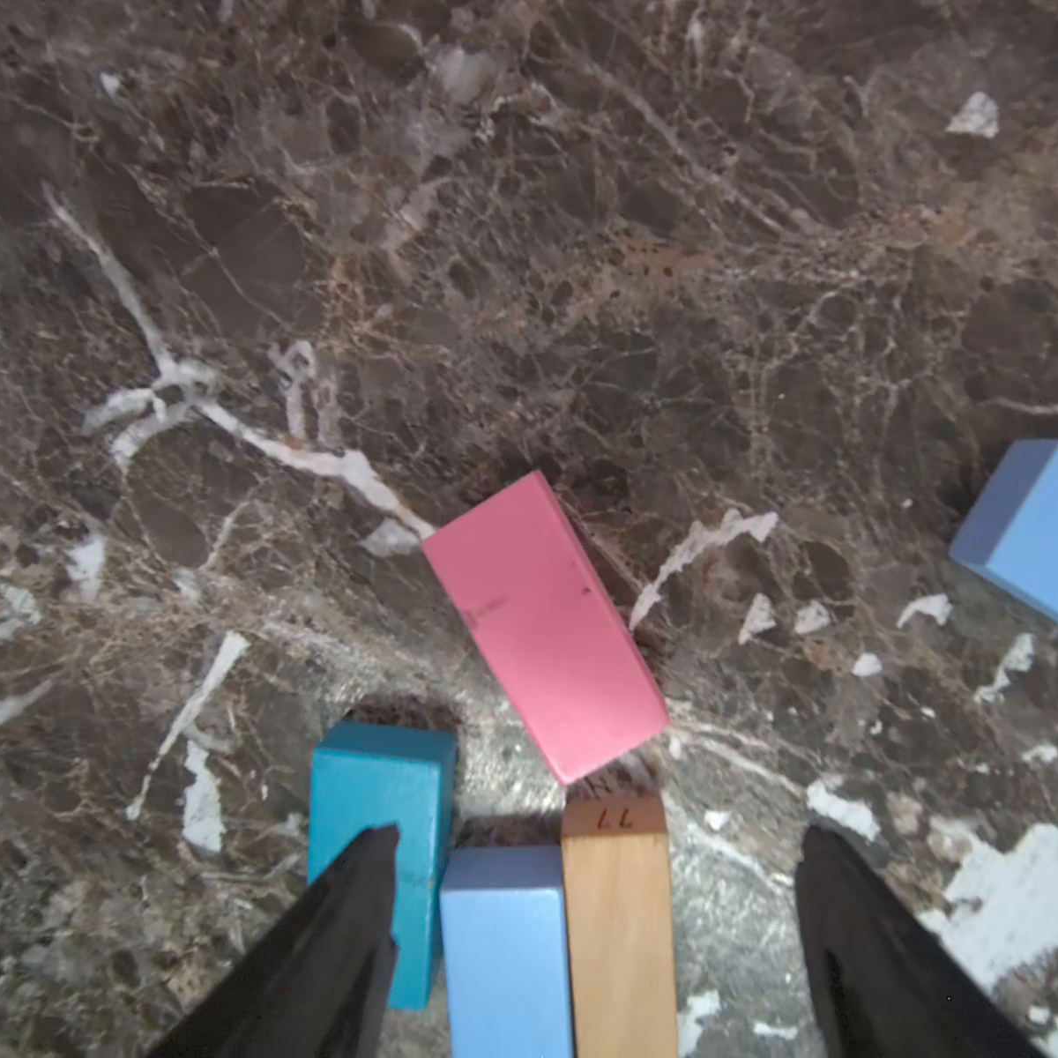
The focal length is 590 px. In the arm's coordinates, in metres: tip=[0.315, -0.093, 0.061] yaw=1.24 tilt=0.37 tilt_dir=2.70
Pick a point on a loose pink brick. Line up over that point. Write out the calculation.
Loose pink brick: pixel (543, 627)
Where the gripper would land: (591, 752)
Error right in the image ≈ -0.010 m
Error up in the image ≈ 0.027 m
Image right, in the arm's axes = (cos(yaw), sin(yaw)) = (cos(1.24), sin(1.24)) = (0.325, 0.946)
Image up, in the arm's axes = (-sin(yaw), cos(yaw)) = (-0.946, 0.325)
Move = error right × image right + error up × image up = -0.010 × (0.325, 0.946) + 0.027 × (-0.946, 0.325) = (-0.029, -0.001) m
Goal = tip + move = (0.315, -0.093) + (-0.029, -0.001) = (0.286, -0.094) m
Distance to move = √((-0.029)² + (-0.001)²) = 0.029 m
Already lined up (within 0.02 m)? 0.029 ≥ 0.02, so no
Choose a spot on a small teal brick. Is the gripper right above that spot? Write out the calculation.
Small teal brick: pixel (380, 789)
Where the gripper would land: (591, 752)
Error right in the image ≈ -0.048 m
Error up in the image ≈ -0.008 m
Image right, in the arm's axes = (cos(yaw), sin(yaw)) = (cos(1.24), sin(1.24)) = (0.325, 0.946)
Image up, in the arm's axes = (-sin(yaw), cos(yaw)) = (-0.946, 0.325)
Move = error right × image right + error up × image up = -0.048 × (0.325, 0.946) + (-0.008) × (-0.946, 0.325) = (-0.008, -0.048) m
Goal = tip + move = (0.315, -0.093) + (-0.008, -0.048) = (0.307, -0.141) m
Distance to move = √((-0.008)² + (-0.048)²) = 0.049 m
Lined up (within 0.02 m)? 0.049 ≥ 0.02, so no
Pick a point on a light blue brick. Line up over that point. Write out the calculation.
Light blue brick: pixel (501, 943)
Where the gripper would land: (591, 752)
Error right in the image ≈ -0.022 m
Error up in the image ≈ -0.044 m
Image right, in the arm's axes = (cos(yaw), sin(yaw)) = (cos(1.24), sin(1.24)) = (0.325, 0.946)
Image up, in the arm's axes = (-sin(yaw), cos(yaw)) = (-0.946, 0.325)
Move = error right × image right + error up × image up = -0.022 × (0.325, 0.946) + (-0.044) × (-0.946, 0.325) = (0.034, -0.035) m
Goal = tip + move = (0.315, -0.093) + (0.034, -0.035) = (0.349, -0.128) m
Distance to move = √(0.034² + (-0.035)²) = 0.049 m
Already lined up (within 0.02 m)? 0.049 ≥ 0.02, so no
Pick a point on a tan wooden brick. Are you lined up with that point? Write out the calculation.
Tan wooden brick: pixel (618, 927)
Where the gripper would land: (591, 752)
Error right in the image ≈ 0.005 m
Error up in the image ≈ -0.040 m
Image right, in the arm's axes = (cos(yaw), sin(yaw)) = (cos(1.24), sin(1.24)) = (0.325, 0.946)
Image up, in the arm's axes = (-sin(yaw), cos(yaw)) = (-0.946, 0.325)
Move = error right × image right + error up × image up = 0.005 × (0.325, 0.946) + (-0.040) × (-0.946, 0.325) = (0.039, -0.008) m
Goal = tip + move = (0.315, -0.093) + (0.039, -0.008) = (0.354, -0.101) m
Distance to move = √(0.039² + (-0.008)²) = 0.040 m
Lined up (within 0.02 m)? 0.040 ≥ 0.02, so no
